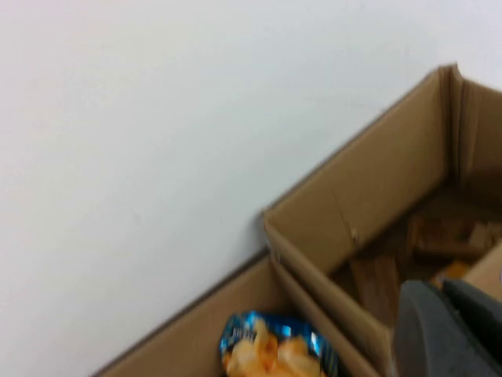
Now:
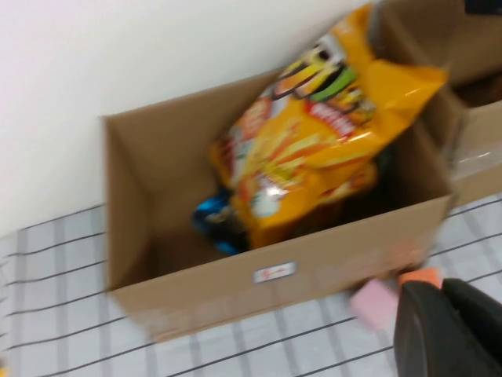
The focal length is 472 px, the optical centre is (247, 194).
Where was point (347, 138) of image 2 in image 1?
out of view
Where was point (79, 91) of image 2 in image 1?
out of view
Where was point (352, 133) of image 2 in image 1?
out of view
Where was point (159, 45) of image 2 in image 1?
[38, 357]
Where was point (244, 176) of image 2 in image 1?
out of view
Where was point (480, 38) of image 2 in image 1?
[379, 196]
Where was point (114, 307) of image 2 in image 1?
out of view
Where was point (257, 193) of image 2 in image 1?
out of view
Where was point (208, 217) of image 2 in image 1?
out of view
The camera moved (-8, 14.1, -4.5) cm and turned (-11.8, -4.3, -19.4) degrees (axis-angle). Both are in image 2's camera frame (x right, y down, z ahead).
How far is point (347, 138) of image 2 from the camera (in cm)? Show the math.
In image 1: out of view, so can't triangulate
Estimated depth ≈ 44.3 cm
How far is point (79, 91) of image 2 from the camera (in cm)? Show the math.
In image 1: out of view, so can't triangulate
Estimated depth ≈ 48.7 cm
